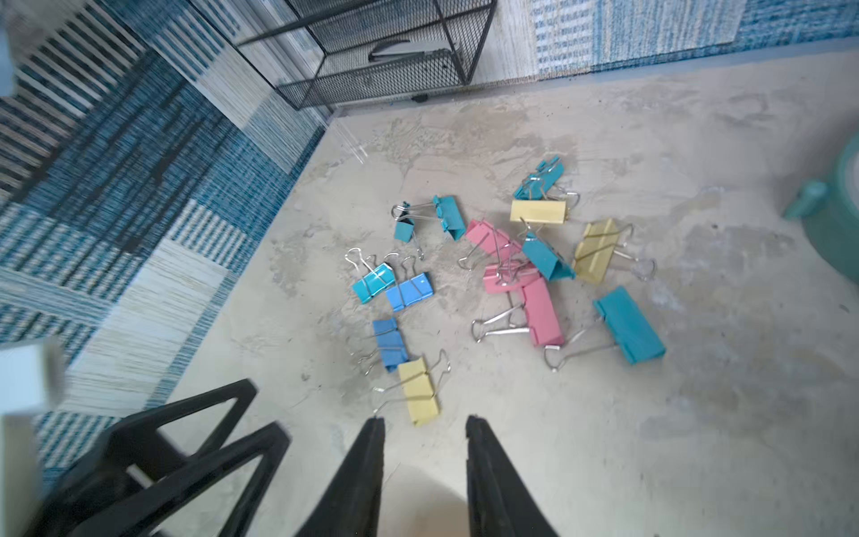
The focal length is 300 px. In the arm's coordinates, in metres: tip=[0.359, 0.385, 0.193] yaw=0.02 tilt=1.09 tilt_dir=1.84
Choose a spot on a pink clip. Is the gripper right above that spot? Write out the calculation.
Pink clip: pixel (544, 325)
Going straight down, the gripper lands at: (522, 460)
Error right in the image ≈ 0.035 m
Error up in the image ≈ 0.090 m
Image right, in the arm's axes = (cos(yaw), sin(yaw)) = (cos(0.02), sin(0.02)) = (1.000, 0.020)
Image up, in the arm's axes = (-sin(yaw), cos(yaw)) = (-0.020, 1.000)
Move = error right × image right + error up × image up = 0.035 × (1.000, 0.020) + 0.090 × (-0.020, 1.000) = (0.033, 0.091) m
Target = tip + move = (0.359, 0.385) + (0.033, 0.091) = (0.392, 0.476) m
Length of the move = √(0.033² + 0.091²) = 0.097 m
Lined up (within 0.02 m)? 0.097 ≥ 0.02, so no
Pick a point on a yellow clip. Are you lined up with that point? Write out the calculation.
Yellow clip: pixel (541, 211)
Going straight down, the gripper lands at: (522, 460)
Error right in the image ≈ 0.054 m
Error up in the image ≈ 0.192 m
Image right, in the arm's axes = (cos(yaw), sin(yaw)) = (cos(0.02), sin(0.02)) = (1.000, 0.020)
Image up, in the arm's axes = (-sin(yaw), cos(yaw)) = (-0.020, 1.000)
Move = error right × image right + error up × image up = 0.054 × (1.000, 0.020) + 0.192 × (-0.020, 1.000) = (0.050, 0.193) m
Target = tip + move = (0.359, 0.385) + (0.050, 0.193) = (0.409, 0.578) m
Length of the move = √(0.050² + 0.193²) = 0.199 m
Lined up (within 0.02 m)? 0.199 ≥ 0.02, so no
